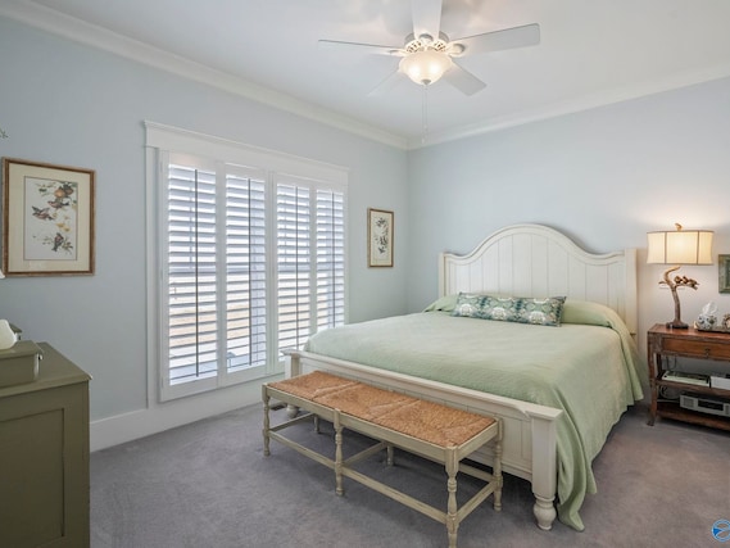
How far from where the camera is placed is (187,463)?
8.57 ft

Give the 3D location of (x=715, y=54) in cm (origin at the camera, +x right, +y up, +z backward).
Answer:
(257, 161, -292)

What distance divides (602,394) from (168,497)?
2568 mm

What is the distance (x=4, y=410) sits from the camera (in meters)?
1.52

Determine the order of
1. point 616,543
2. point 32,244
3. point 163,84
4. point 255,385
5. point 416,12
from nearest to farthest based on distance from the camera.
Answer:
point 616,543
point 416,12
point 32,244
point 163,84
point 255,385

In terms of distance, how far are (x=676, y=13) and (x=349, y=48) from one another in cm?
200

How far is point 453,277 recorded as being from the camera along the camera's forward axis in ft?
15.5

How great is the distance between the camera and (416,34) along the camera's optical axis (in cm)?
230

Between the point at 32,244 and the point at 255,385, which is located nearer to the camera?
the point at 32,244

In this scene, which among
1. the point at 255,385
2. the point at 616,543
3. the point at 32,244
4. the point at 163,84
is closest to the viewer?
the point at 616,543

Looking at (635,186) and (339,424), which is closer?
(339,424)

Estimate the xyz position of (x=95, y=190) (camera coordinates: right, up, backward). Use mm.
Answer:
(-1787, 555, -2807)

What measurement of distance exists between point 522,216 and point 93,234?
148 inches

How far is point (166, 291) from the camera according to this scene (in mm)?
3096

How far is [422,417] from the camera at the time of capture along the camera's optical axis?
2.10m

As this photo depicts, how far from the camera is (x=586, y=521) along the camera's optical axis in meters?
1.93

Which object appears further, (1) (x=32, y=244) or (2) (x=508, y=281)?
(2) (x=508, y=281)

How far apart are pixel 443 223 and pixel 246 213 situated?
94.0 inches

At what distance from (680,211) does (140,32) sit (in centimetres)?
429

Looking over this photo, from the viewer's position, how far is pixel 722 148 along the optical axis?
10.3 feet

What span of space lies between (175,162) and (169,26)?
893 millimetres

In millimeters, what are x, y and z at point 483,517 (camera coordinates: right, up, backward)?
(577, -1185, -1982)

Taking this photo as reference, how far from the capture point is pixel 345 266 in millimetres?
4425
